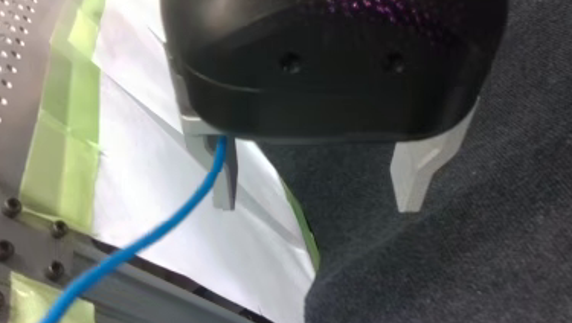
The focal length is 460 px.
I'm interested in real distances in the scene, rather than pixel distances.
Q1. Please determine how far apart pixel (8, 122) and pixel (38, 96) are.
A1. ~49 millimetres

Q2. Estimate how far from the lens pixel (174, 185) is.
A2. ~434 millimetres

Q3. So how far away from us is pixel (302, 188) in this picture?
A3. ~778 millimetres

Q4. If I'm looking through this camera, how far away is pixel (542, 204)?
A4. ~443 millimetres

